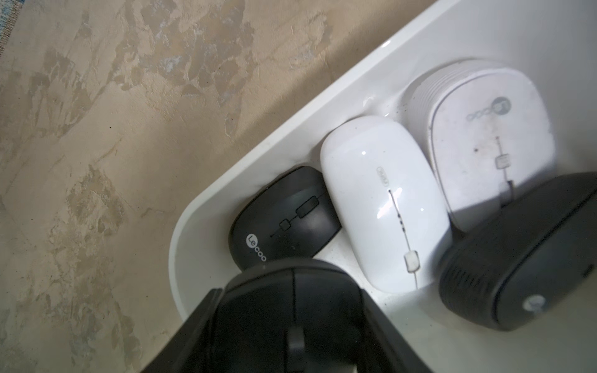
### Am I right that the glossy white mouse at <381, 200> is wider than 0.04 m? Answer yes or no.
Yes

### How long is the glossy white mouse at <381, 200> at its longest point?
Approximately 0.101 m

### Now find how far the ribbed black mouse at <517, 252> is from the flat black mouse at <284, 216>.
Approximately 0.118 m

### Need the closer of the flat black mouse at <284, 216> and the storage box to the camera.
The storage box

